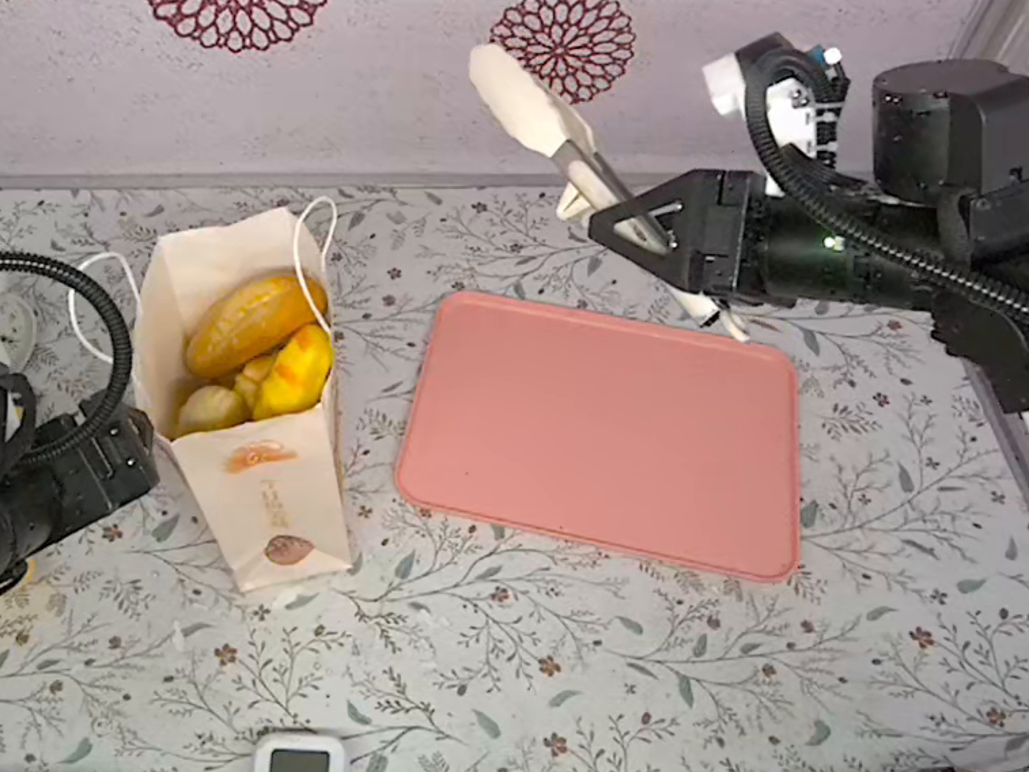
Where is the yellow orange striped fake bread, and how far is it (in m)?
(303, 366), 0.795 m
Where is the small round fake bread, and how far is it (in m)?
(210, 407), 0.807 m
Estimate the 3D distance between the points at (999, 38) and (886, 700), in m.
0.70
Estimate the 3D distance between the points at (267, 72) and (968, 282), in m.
0.87
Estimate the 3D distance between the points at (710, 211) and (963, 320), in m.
0.14
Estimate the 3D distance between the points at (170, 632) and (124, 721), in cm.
7.9
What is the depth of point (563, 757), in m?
0.82
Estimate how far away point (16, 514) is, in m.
0.55
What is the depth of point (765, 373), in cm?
106.0
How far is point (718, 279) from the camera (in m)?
0.52
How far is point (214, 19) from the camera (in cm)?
111.1
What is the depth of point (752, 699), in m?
0.86
